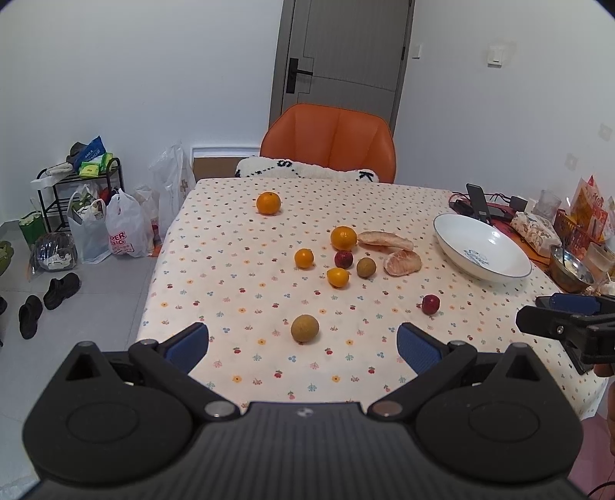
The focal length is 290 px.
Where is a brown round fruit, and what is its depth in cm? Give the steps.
Location: (304, 329)
Endpoints: (291, 334), (317, 321)
Span in pixels = √((317 − 291)² + (334 − 321)²) = 29 px
True span ≈ 2.8 cm
Depth = focal length × true span ÷ span in pixels = 290 × 2.8 ÷ 29 = 28.0 cm
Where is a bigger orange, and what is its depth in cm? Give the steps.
Location: (268, 202)
Endpoints: (256, 203), (280, 203)
Span in pixels = 280 − 256 = 24 px
True span ≈ 4.2 cm
Depth = focal length × true span ÷ span in pixels = 290 × 4.2 ÷ 24 = 50.8 cm
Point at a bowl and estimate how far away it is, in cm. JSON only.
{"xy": [475, 245], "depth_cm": 48.8}
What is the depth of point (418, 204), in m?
0.636
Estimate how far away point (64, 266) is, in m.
1.249
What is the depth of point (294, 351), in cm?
26.5
